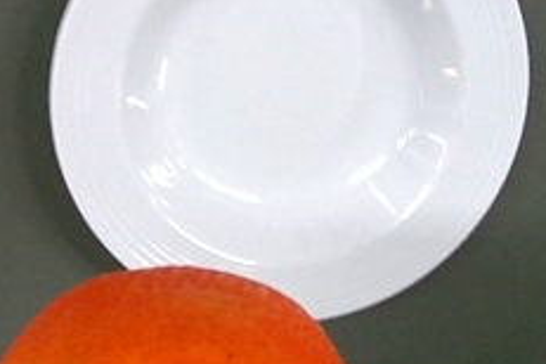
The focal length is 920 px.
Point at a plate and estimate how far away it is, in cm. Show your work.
Position in the image: (289, 62)
Opposite edges: (65, 12), (519, 134)
Span in pixels = √((519 − 65)² + (134 − 12)²) = 470 px
True span ≈ 21.9 cm
Distance from the camera = focal length × true span / span in pixels = 920 × 21.9 / 470 = 42.9 cm
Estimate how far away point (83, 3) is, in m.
0.391
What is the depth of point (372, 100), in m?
0.447
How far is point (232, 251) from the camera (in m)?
0.440
